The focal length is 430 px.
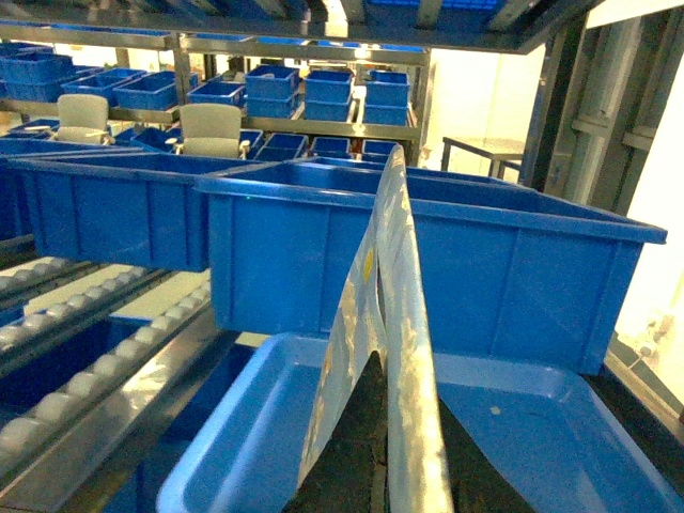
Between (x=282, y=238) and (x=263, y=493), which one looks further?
(x=282, y=238)

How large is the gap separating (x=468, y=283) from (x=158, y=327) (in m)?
0.376

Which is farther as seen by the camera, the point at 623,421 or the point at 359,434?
the point at 623,421

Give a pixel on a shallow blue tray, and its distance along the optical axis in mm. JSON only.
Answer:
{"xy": [534, 429], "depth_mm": 392}

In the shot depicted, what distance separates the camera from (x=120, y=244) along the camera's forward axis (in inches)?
28.56

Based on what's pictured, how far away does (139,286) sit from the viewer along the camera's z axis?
2.299 ft

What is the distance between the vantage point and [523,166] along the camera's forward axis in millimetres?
911

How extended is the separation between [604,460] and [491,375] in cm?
12.4

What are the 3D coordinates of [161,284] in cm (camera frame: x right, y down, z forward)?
(-35.1, 3.4, 77.8)

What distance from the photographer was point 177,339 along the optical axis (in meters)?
0.452

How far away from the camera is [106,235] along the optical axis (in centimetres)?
72.2

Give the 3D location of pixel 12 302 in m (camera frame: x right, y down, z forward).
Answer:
(-0.510, 0.055, 0.631)

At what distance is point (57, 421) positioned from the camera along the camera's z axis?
0.359m

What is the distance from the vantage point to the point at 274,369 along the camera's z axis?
16.66 inches

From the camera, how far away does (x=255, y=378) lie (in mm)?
383

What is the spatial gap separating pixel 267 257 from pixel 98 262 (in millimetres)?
459

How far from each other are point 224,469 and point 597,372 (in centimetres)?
40.1

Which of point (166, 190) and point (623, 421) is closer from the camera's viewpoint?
point (623, 421)
